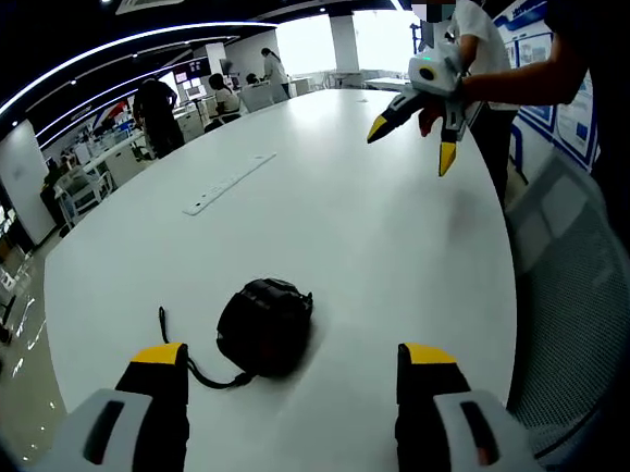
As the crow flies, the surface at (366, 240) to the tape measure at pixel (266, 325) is 20.7 cm.
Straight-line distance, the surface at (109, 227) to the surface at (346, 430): 69.1 cm.
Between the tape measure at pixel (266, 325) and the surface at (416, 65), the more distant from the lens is the surface at (416, 65).
